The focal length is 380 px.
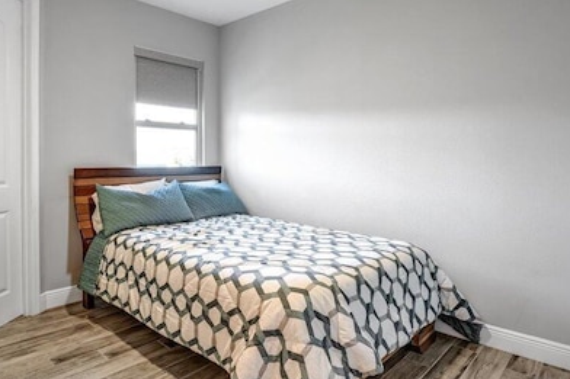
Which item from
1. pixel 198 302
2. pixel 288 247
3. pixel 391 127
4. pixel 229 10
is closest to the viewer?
pixel 198 302

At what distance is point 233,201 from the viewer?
377 centimetres

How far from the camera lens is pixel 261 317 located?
1752 mm

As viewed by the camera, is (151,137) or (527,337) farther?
(151,137)

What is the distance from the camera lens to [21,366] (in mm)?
2073

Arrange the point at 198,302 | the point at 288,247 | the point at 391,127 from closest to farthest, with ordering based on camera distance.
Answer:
the point at 198,302 → the point at 288,247 → the point at 391,127

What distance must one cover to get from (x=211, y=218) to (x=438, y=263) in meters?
1.82

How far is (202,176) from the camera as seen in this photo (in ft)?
13.2

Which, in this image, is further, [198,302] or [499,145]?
[499,145]

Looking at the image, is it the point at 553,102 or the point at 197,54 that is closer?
the point at 553,102

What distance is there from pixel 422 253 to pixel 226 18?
2.98 meters

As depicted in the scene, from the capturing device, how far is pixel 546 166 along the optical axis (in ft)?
8.43

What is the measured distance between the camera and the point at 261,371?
170 centimetres

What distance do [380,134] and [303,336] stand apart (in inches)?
76.1

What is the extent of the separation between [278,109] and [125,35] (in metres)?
1.61

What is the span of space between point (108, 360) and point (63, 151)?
164cm

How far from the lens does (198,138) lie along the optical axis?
4.11 metres

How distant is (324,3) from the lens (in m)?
3.35

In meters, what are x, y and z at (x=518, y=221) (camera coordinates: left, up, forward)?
(-1.42, -0.18, 2.69)

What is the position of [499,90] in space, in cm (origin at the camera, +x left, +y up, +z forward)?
(-134, 65, 266)

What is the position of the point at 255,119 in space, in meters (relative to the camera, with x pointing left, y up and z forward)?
(0.33, 0.74, 3.94)

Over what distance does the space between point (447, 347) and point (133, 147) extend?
2.89 m

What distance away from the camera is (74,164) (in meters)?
2.95
